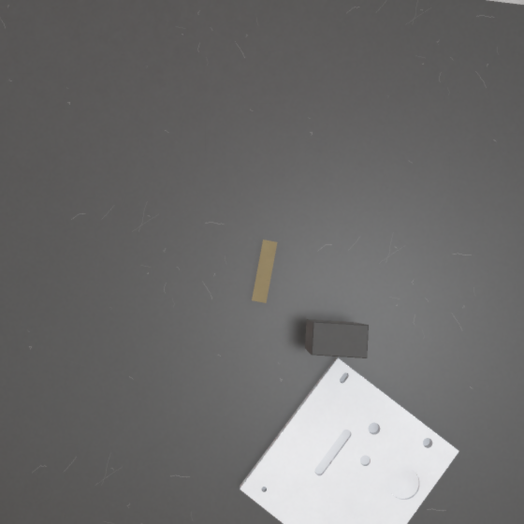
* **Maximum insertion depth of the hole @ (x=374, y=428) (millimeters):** 8
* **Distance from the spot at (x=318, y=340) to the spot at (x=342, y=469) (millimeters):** 143
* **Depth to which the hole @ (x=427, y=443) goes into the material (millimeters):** 8
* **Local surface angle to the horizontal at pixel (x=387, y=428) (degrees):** 0
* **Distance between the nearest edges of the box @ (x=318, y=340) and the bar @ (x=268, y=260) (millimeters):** 43
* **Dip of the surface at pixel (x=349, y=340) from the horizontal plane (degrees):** 0
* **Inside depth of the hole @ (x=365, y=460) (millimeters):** 5
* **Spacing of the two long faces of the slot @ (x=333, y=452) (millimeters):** 9
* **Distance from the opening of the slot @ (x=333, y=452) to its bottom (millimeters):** 5
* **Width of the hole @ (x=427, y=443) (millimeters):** 10
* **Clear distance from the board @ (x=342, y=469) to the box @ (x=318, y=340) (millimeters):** 6
